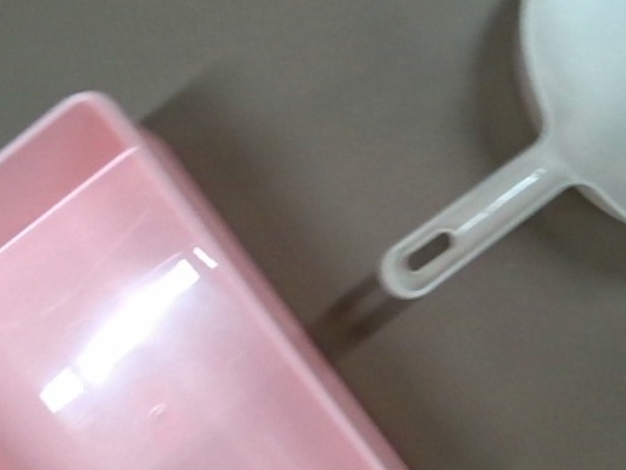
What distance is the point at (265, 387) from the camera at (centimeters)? 45.2 centimeters
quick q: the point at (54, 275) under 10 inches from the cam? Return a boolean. False
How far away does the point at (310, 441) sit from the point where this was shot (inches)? 17.8 inches
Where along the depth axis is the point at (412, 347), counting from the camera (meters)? 0.445 meters
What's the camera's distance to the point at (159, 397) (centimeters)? 45.8 centimeters
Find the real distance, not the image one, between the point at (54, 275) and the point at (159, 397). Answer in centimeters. 10.6 centimeters
